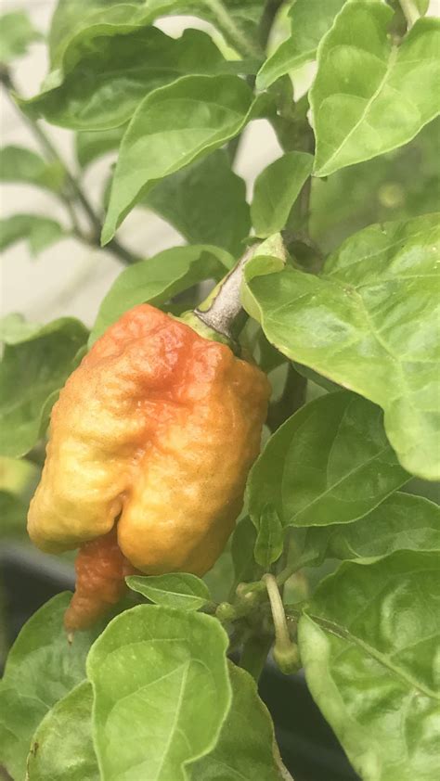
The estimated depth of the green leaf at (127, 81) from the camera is 27.2cm.
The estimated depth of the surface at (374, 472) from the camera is 23.7cm.
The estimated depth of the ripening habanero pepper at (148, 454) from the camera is 23.6cm.
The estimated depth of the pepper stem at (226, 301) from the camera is 25.2cm.
